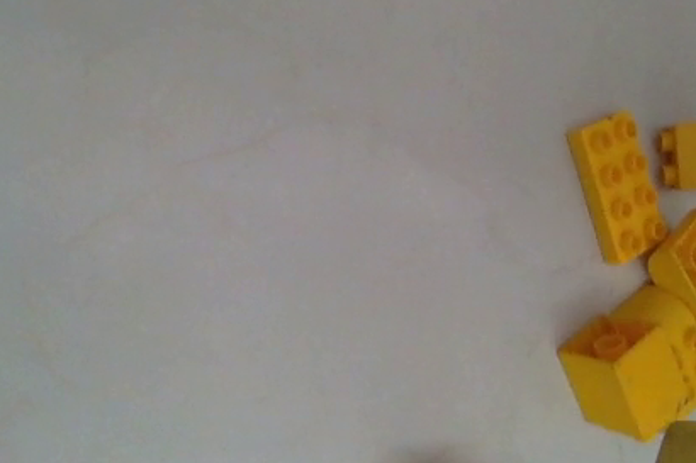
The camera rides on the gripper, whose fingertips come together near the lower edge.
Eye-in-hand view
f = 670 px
Advance the TCP 10 centimetres along its approach direction: would it remain short of the yellow brick at (611, 165)? Return a boolean. -> true
The yellow brick at (611, 165), left of the hand or right of it? -> right
